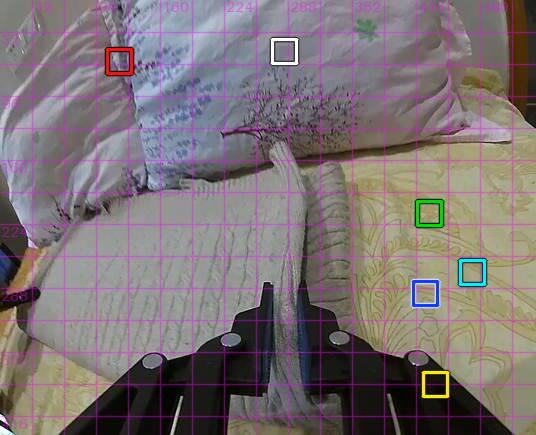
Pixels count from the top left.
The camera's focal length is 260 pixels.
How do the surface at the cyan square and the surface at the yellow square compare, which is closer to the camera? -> the surface at the yellow square
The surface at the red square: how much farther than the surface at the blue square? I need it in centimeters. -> 13.7 centimetres
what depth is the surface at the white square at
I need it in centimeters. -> 19.5 centimetres
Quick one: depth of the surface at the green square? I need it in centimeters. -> 17.2 centimetres
